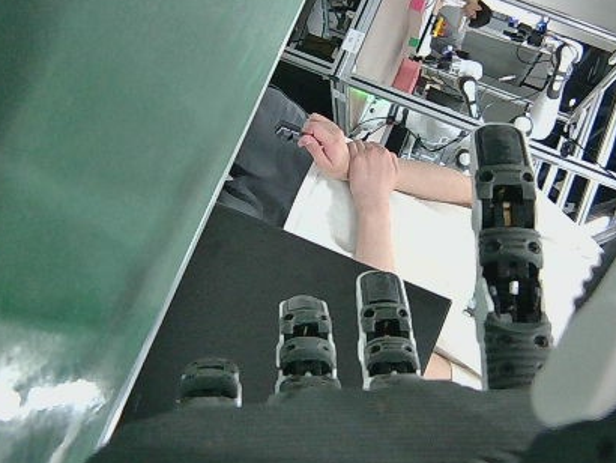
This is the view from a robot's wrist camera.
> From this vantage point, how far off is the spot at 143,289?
0.243 metres
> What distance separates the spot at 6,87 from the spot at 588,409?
0.111 metres
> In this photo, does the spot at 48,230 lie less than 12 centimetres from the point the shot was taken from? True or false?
false
